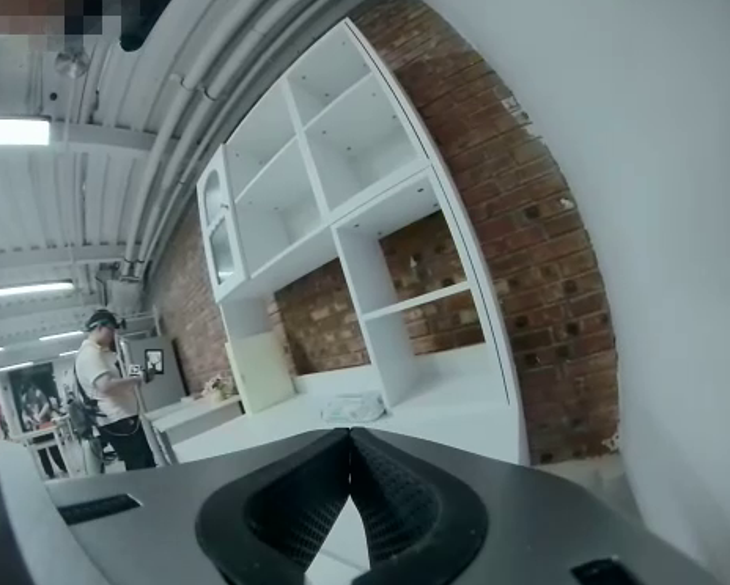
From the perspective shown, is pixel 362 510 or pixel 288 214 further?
pixel 288 214

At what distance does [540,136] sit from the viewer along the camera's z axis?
0.55 metres

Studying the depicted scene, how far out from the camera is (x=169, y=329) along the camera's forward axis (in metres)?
2.22

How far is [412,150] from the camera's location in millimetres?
688

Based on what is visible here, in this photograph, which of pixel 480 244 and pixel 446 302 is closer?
pixel 480 244

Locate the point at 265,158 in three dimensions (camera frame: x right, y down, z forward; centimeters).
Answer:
(-46.6, -64.2, 100.2)

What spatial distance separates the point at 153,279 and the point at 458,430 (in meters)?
3.65

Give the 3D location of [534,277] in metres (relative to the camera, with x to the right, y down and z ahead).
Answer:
(0.481, -0.048, 0.598)

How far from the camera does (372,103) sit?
584mm

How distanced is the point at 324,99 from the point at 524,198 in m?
0.81

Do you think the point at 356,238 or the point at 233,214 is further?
the point at 233,214

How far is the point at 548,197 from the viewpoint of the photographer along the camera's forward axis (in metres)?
0.56

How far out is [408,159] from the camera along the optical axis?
0.70 metres

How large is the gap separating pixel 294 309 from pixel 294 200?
1.624 ft

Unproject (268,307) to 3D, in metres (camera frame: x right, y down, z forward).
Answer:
(-0.519, 0.076, 1.216)

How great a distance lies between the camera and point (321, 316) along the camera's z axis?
1022mm

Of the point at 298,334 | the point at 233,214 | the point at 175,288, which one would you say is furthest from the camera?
the point at 175,288

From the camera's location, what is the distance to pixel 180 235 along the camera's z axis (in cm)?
185.0

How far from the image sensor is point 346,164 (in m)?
0.75

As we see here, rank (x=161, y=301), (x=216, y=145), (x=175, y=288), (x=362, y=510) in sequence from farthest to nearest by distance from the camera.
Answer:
(x=161, y=301)
(x=175, y=288)
(x=216, y=145)
(x=362, y=510)

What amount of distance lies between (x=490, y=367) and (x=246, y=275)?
2.734ft

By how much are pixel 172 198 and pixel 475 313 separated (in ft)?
7.56

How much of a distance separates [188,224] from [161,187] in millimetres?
381
